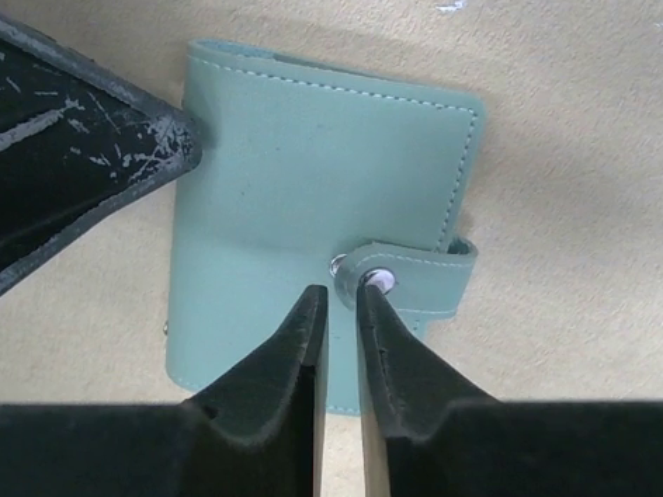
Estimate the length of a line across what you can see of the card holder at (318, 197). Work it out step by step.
Real span ≈ 8.6 cm
Edges: (174, 214), (475, 249)
Span in pixels = √((475 - 174)² + (249 - 214)²) = 303 px
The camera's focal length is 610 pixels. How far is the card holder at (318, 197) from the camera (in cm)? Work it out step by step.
Depth = focal length · real span / span in pixels = 610 · 8.6 / 303 = 17.3 cm
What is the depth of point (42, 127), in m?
0.113
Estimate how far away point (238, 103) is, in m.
0.149
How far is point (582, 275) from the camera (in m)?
0.190
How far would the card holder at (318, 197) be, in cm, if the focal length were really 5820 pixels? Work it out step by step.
Depth = focal length · real span / span in pixels = 5820 · 8.6 / 303 = 165.2 cm
